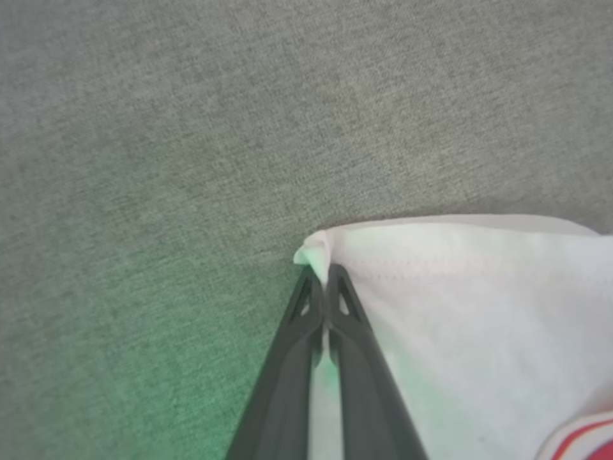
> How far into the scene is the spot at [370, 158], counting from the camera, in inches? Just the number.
4.3
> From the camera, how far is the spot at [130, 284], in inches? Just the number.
4.2
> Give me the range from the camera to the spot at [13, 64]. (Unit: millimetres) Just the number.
106
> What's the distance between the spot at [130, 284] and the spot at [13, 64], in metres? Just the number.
0.085
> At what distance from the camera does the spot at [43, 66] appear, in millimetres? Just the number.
106
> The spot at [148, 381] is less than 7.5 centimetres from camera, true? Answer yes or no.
No
